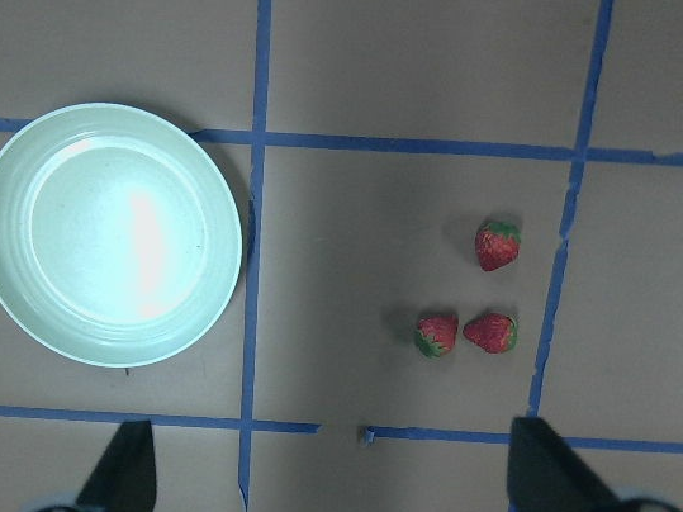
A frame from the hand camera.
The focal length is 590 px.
> If the plate at <109, 223> slid sideways at a constant speed, which way, right or left, would get it out of the photo sooner?
left
> To centre the strawberry at <496, 240> in the frame, would a left or right pan of the camera help?
right
> Which direction, left or right, do you sweep the strawberry at <496, 240> to get it closer to the gripper, as the camera sees it?
left
